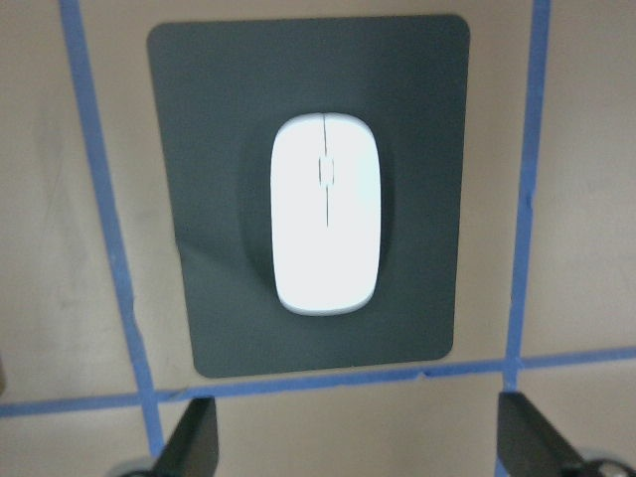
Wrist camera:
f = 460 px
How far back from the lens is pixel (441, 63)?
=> Maybe 0.246 meters.
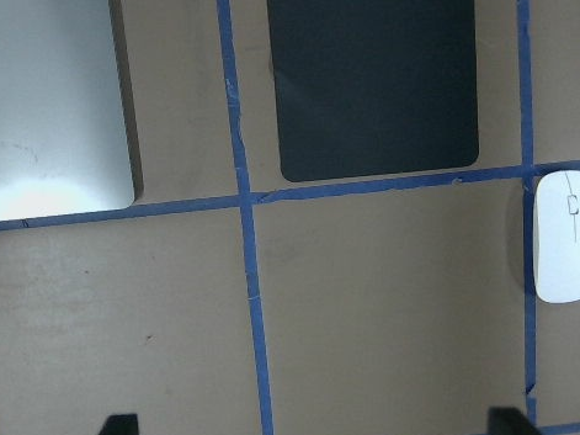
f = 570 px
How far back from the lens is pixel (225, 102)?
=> Maybe 0.460 meters.
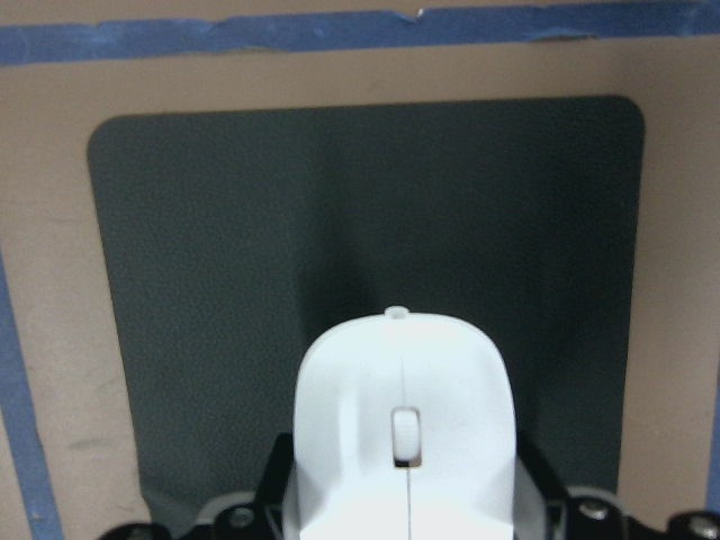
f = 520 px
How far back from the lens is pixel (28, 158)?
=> Maybe 0.148 meters.
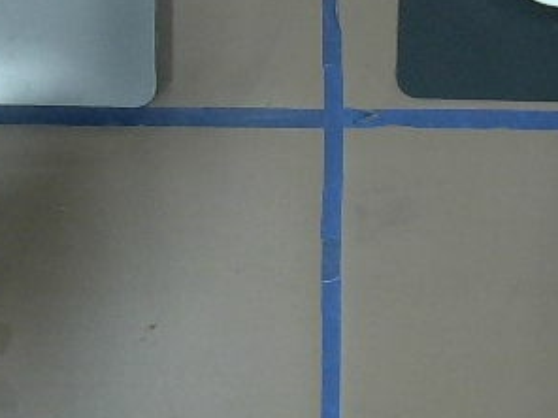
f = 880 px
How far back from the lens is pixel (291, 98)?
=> Maybe 0.451 meters.
